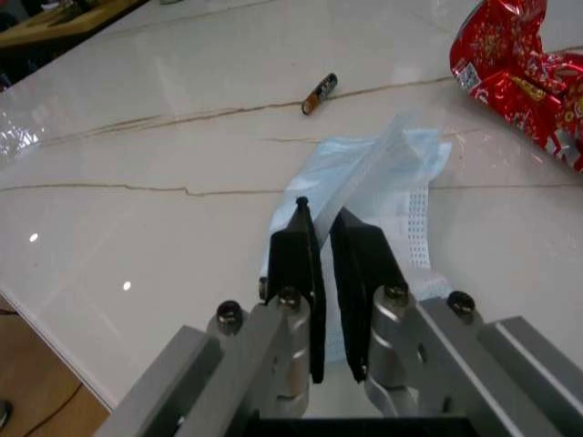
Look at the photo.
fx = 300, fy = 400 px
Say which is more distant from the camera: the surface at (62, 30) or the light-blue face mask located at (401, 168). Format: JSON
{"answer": "surface at (62, 30)"}
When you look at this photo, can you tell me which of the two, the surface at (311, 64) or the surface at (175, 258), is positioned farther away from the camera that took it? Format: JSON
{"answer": "surface at (311, 64)"}
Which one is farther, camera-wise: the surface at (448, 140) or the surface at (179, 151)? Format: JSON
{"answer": "surface at (179, 151)"}
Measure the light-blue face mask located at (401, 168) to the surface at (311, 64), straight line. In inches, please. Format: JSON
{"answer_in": 7.3}
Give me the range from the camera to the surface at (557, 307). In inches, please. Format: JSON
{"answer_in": 4.7}
